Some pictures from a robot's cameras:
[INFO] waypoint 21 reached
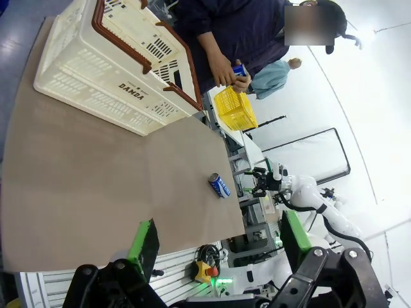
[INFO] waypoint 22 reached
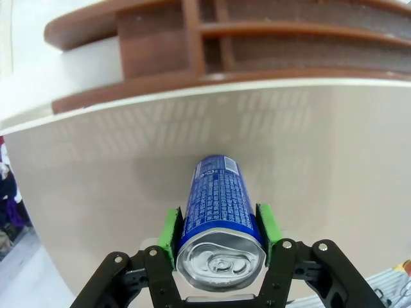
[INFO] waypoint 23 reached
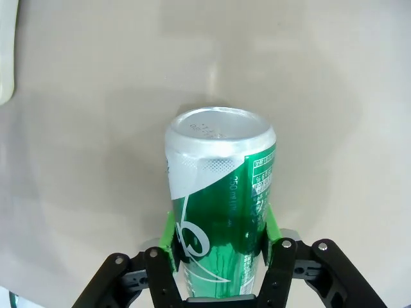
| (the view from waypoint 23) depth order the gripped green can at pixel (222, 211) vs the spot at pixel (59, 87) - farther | spot at pixel (59, 87) |
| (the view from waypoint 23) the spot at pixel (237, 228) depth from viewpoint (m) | 0.102 |
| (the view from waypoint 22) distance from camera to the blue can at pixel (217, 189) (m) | 0.153 |
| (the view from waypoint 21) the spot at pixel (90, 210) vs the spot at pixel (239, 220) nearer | spot at pixel (90, 210) |
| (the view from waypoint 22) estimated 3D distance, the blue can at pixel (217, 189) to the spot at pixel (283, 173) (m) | 0.126 |
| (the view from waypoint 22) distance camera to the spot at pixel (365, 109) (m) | 0.229 |
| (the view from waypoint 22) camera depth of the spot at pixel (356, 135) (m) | 0.239 |
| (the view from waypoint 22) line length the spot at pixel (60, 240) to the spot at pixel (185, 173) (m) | 0.223 |
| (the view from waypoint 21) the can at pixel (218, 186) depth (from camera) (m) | 1.047 |
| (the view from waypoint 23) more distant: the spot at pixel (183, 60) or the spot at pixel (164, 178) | spot at pixel (164, 178) |
